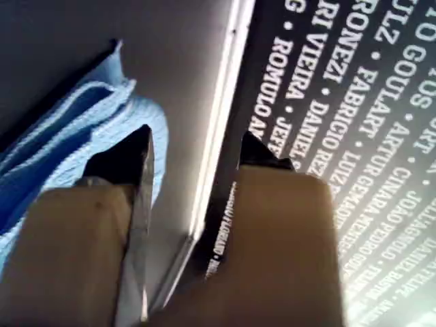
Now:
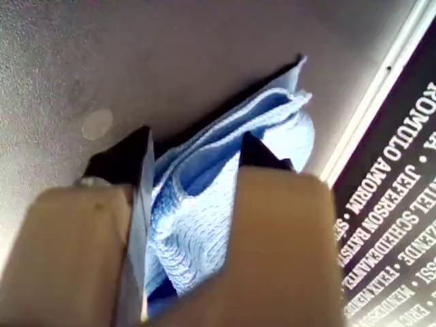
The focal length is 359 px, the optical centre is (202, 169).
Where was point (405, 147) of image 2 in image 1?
[272, 102]
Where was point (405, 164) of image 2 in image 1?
[275, 117]
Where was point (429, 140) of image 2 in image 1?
[289, 91]
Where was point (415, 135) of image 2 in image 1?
[277, 89]
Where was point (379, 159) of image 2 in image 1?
[253, 118]
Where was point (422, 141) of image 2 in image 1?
[283, 93]
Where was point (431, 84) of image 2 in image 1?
[277, 38]
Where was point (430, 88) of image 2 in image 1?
[276, 42]
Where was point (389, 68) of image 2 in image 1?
[234, 31]
